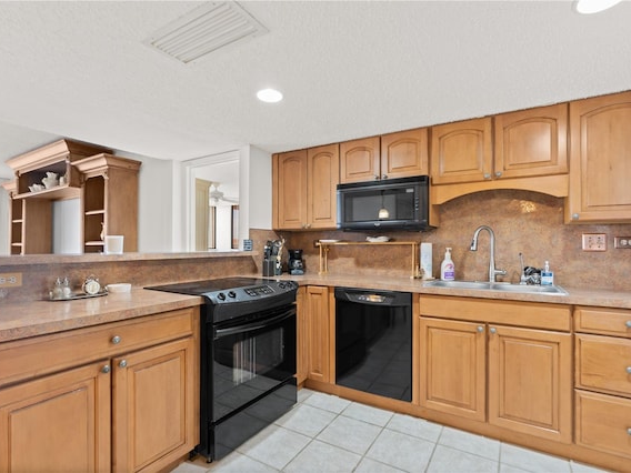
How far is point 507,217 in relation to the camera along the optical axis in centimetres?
247

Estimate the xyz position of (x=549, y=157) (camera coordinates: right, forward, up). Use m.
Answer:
(1.51, 2.11, 0.51)

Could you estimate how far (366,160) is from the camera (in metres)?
2.81

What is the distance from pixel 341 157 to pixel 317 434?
2132mm

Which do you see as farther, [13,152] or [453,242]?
[13,152]

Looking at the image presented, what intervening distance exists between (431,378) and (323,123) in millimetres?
1950

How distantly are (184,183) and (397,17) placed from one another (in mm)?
2984

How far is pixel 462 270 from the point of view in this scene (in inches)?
104

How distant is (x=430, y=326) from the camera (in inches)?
85.6

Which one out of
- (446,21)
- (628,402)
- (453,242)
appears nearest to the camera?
(446,21)

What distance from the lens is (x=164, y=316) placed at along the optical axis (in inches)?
65.0

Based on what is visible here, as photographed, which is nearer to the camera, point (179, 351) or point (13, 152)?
point (179, 351)

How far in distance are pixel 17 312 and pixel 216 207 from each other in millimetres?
4499

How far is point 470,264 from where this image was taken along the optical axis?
2.60 metres

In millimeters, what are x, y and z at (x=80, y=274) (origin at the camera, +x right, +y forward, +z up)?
(-1360, 1951, -222)

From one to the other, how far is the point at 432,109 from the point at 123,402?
239 cm

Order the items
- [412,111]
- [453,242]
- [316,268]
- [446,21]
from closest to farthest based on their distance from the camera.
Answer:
[446,21] < [412,111] < [453,242] < [316,268]

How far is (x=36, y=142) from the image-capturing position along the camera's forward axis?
359 cm

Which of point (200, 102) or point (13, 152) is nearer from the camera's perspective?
point (200, 102)

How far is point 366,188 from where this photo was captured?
2.72 m

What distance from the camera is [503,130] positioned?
2258mm

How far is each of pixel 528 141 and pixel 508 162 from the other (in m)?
0.17

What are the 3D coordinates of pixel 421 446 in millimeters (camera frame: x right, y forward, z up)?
(622, 1931, -1229)
